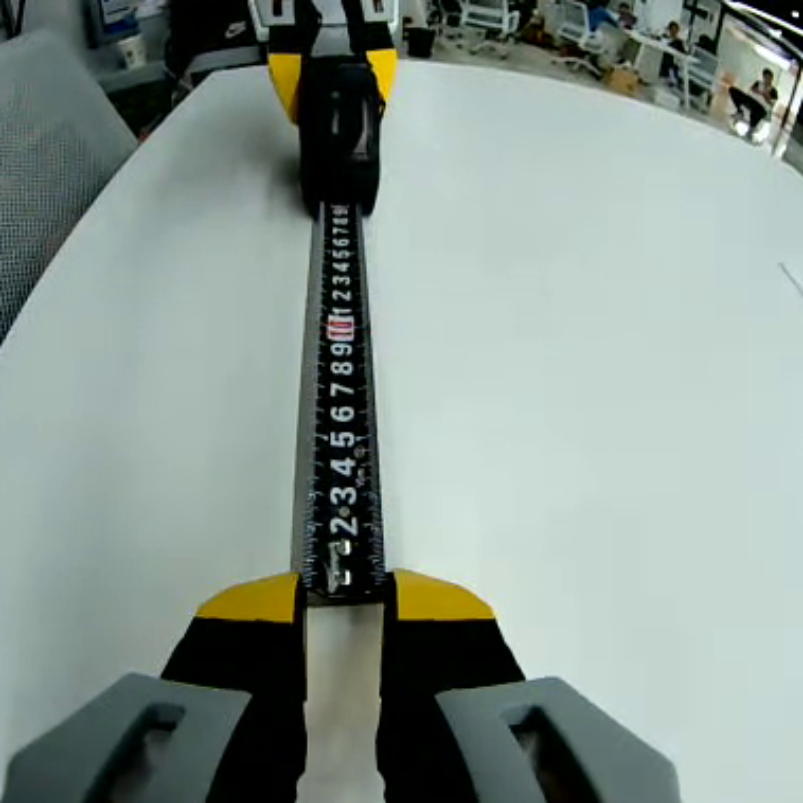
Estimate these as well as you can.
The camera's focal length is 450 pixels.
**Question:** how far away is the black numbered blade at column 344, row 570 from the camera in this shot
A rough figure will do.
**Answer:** Approximately 12 cm

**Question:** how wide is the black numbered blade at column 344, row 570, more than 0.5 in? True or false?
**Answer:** True

